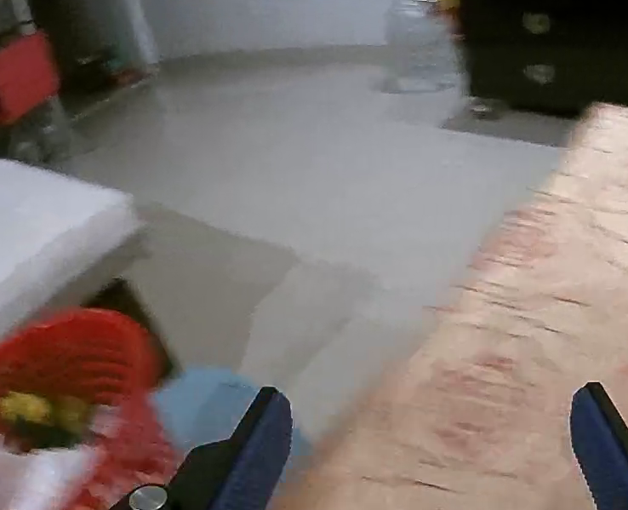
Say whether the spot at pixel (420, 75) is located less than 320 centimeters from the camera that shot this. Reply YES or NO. YES
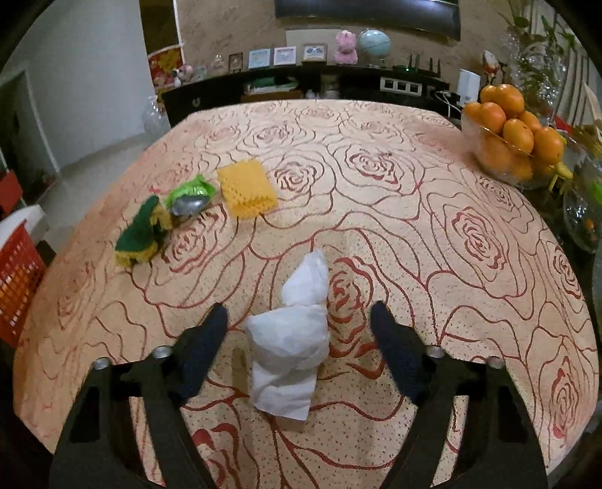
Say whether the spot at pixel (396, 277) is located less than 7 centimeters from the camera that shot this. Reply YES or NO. NO
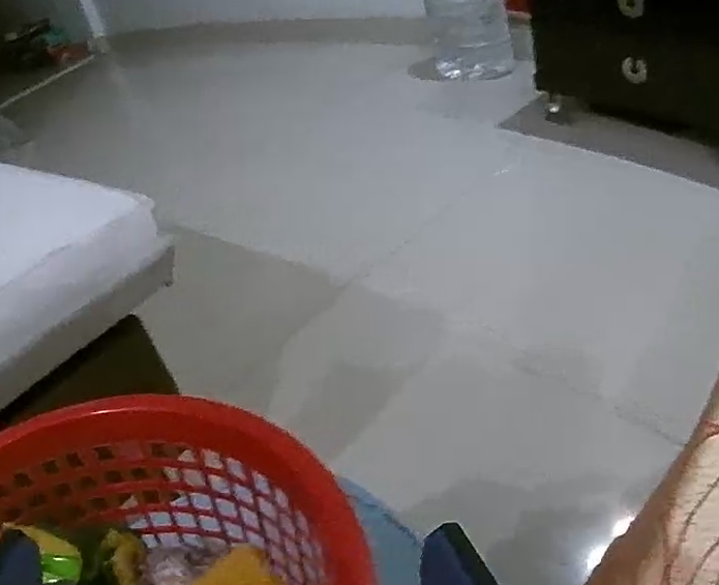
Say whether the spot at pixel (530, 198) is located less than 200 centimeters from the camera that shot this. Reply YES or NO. YES
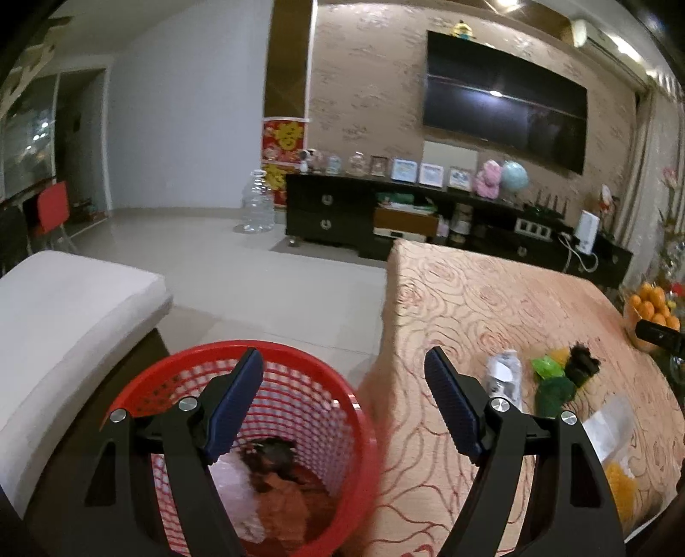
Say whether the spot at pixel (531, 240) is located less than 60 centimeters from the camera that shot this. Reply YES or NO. NO
